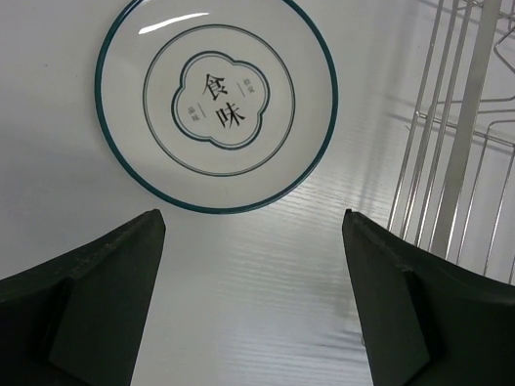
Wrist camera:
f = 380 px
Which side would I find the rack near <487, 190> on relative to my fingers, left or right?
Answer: right
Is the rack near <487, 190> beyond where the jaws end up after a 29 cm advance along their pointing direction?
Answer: no
